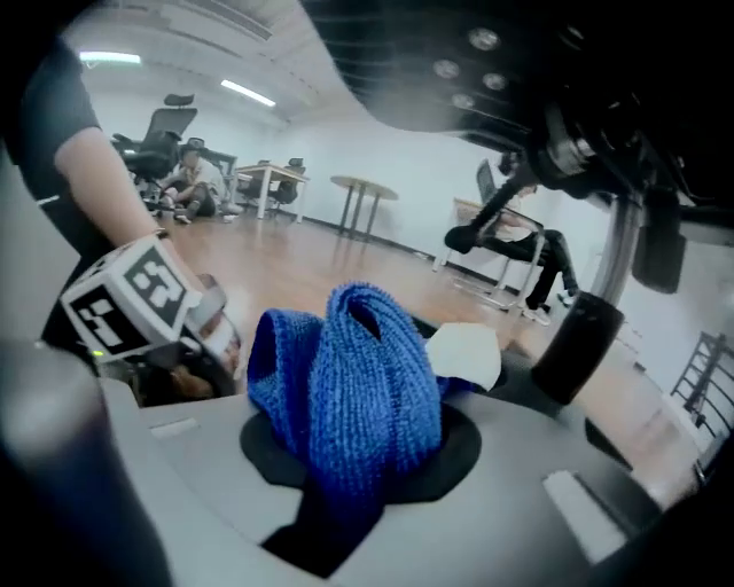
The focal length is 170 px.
- The point at 301,146 is how far from the camera, in meters? Roughly is fine. Just the number.
= 2.7
- The point at 258,283 is how far from the camera, in meters? Roughly is fine. Just the number.
= 0.5
- The point at 256,141 is how far from the camera, in meters? Roughly is fine. Just the number.
= 2.9
- The point at 358,184 is how far from the camera, in meters? Roughly is fine. Just the number.
= 2.1
- The point at 325,185 is how far from the camera, in meters? Roughly is fine. Just the number.
= 2.7
